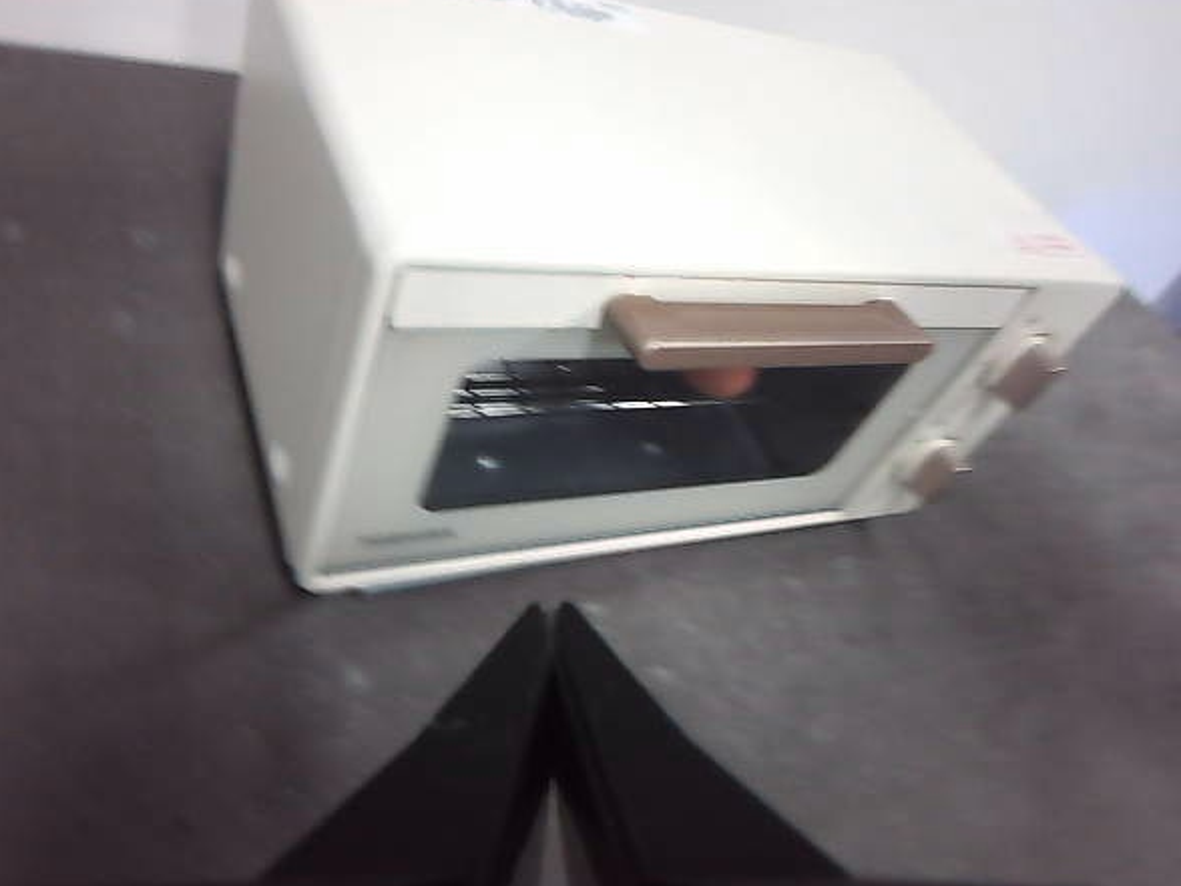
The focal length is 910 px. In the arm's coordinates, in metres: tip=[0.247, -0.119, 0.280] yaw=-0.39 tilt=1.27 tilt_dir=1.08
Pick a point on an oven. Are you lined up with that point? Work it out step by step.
Oven: pixel (659, 308)
Going straight down, the gripper lands: below the image
Offset right in the image ~ 0.055 m
Offset up in the image ~ 0.187 m
Image right, in the arm's axes = (cos(yaw), sin(yaw)) = (cos(-0.39), sin(-0.39)) = (0.925, -0.380)
Image up, in the arm's axes = (-sin(yaw), cos(yaw)) = (0.380, 0.925)
Move = offset right * image right + offset up * image up = 0.055 * (0.925, -0.380) + 0.187 * (0.380, 0.925) = (0.122, 0.152) m
Goal = tip + move = (0.247, -0.119) + (0.122, 0.152) = (0.369, 0.033) m
Distance to move = sqrt(0.122**2 + 0.152**2) = 0.195 m
Lined up (within 0.02 m)? 0.195 >= 0.02, so no
